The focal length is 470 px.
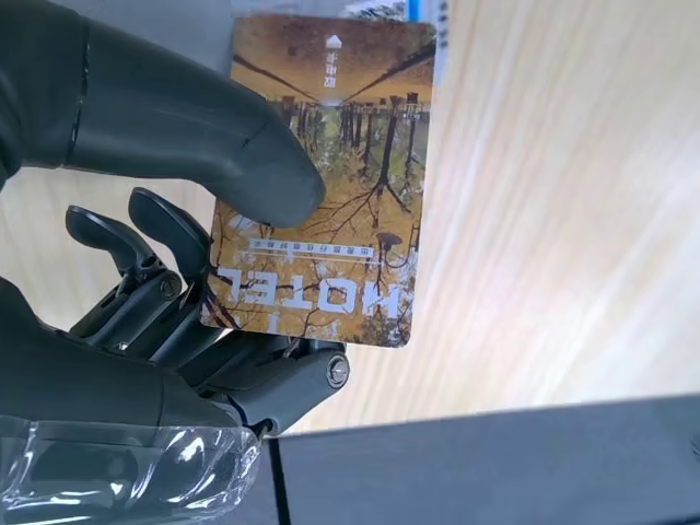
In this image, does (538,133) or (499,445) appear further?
(499,445)

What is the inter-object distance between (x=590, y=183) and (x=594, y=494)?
9.408 feet

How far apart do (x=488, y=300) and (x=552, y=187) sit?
2.68 inches

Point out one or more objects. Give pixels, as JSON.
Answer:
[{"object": "hotel card", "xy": [328, 181]}]

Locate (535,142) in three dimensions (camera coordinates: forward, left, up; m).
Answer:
(0.209, -0.078, 0.051)

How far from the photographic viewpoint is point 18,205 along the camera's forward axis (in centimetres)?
16.8

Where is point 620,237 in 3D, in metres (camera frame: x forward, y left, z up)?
(0.257, -0.140, 0.013)

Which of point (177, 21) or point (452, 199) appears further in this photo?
point (452, 199)

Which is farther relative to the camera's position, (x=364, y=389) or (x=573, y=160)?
(x=364, y=389)

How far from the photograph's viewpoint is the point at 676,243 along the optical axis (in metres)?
0.27

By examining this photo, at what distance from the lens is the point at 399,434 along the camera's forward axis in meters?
1.83

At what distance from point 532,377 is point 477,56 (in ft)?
0.71

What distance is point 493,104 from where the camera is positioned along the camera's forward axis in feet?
0.63

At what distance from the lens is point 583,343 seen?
0.31 meters

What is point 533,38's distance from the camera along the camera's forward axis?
18.1cm

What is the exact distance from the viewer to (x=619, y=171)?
0.23 metres

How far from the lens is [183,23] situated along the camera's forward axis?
14.3 cm

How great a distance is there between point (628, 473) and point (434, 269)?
282.7cm
